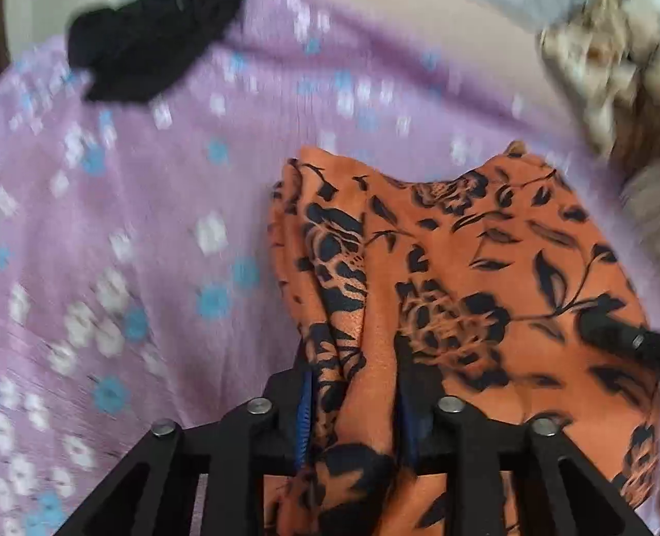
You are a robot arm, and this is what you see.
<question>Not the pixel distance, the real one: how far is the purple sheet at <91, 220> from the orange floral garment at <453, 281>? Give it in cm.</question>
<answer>about 25.6cm</answer>
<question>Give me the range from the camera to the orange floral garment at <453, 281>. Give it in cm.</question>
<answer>about 16.1cm</answer>
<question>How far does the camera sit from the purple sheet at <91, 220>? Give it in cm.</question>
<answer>about 19.1cm</answer>
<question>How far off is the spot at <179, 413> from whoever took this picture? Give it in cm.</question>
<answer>about 14.4cm</answer>
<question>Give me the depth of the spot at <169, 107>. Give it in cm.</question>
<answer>about 28.6cm</answer>
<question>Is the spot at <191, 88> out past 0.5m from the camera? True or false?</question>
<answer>false</answer>
